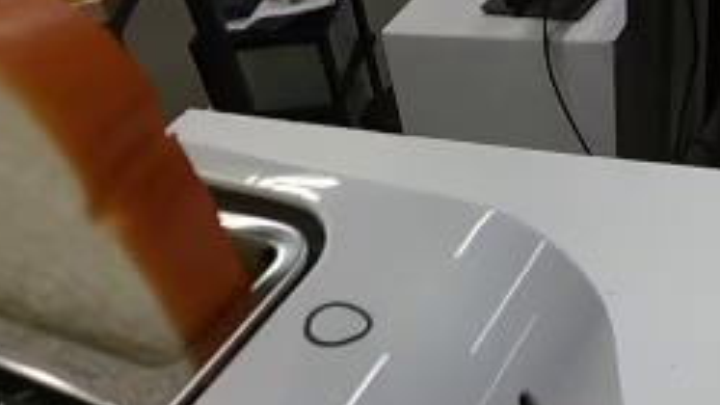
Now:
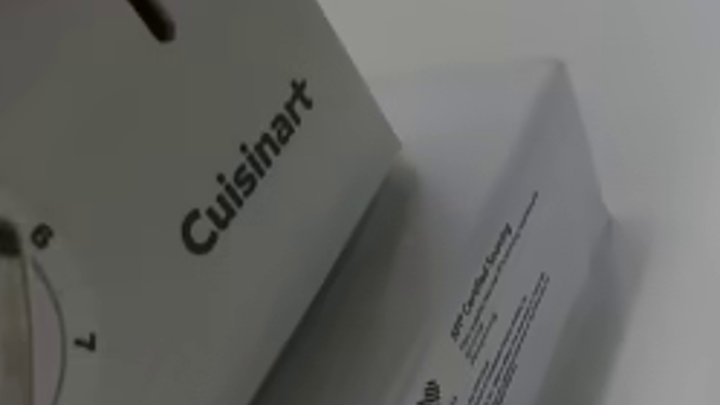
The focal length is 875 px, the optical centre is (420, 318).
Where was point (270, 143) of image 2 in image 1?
out of view
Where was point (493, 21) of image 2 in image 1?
[650, 385]
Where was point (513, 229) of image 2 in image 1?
out of view
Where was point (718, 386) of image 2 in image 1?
out of view
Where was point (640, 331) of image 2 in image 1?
out of view
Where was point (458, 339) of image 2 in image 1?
out of view
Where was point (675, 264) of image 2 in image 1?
out of view
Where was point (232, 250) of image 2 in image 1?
out of view
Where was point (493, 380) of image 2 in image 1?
out of view
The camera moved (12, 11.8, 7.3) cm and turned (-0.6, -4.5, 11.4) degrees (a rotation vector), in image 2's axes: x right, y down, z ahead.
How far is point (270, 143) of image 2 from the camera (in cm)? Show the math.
Same point in image 1: out of view, so can't triangulate
Depth by eye ≈ 16.5 cm
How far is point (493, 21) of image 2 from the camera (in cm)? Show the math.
Same point in image 1: (650, 385)
Lens distortion: small
With the camera's turn undone = (650, 385) rotated by (0.6, 4.5, -11.4) degrees = (733, 323)
Shift in y = 323 - 21 = 302 px
Pixels from centre = 323 - 318 = 5 px
Depth = (focal length × move down - pixels from centre × move ahead) / shift = (875 × 11.8 - 5 × 7.3) / 302 = (10325 - 36.5) / 302 = 10288.5 / 302 = 34.1 cm
